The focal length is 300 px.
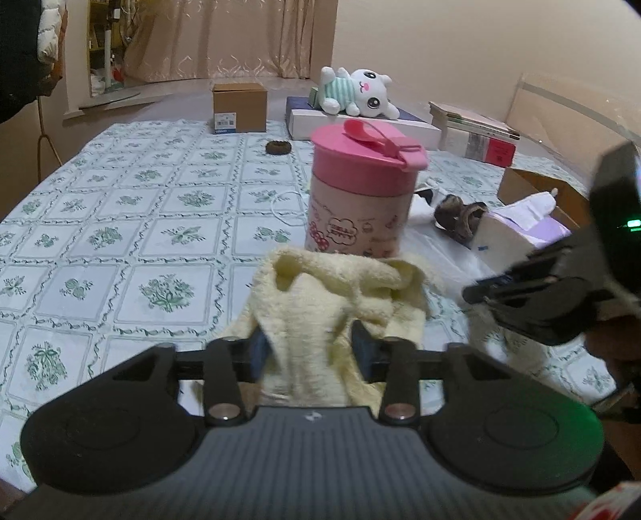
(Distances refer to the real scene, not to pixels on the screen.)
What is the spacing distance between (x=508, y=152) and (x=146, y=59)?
2251 millimetres

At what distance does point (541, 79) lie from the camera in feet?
3.87

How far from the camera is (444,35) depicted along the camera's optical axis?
118.5 centimetres

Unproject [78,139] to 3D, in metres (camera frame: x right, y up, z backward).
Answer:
(-1.278, 0.624, -1.169)

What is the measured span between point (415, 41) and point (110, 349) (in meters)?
1.70

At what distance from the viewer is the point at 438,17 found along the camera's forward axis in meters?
1.12

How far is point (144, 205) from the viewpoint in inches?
13.64

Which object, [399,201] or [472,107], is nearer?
[399,201]

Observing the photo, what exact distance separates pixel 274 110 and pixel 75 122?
1.24 meters

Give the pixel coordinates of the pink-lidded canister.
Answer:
(362, 187)

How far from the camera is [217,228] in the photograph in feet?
1.06

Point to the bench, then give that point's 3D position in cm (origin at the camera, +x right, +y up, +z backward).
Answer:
(119,223), at (-23.6, 3.6, -31.1)

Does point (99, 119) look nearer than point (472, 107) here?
Yes

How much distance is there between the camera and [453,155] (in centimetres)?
64.7

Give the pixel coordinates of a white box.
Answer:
[407,131]

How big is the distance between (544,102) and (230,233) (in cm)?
190.4

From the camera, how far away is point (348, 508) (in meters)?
0.04

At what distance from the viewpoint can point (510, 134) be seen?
628 millimetres

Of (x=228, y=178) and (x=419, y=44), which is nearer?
(x=228, y=178)

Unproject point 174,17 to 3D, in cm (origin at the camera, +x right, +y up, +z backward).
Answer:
(-96.8, 164.7, -142.7)
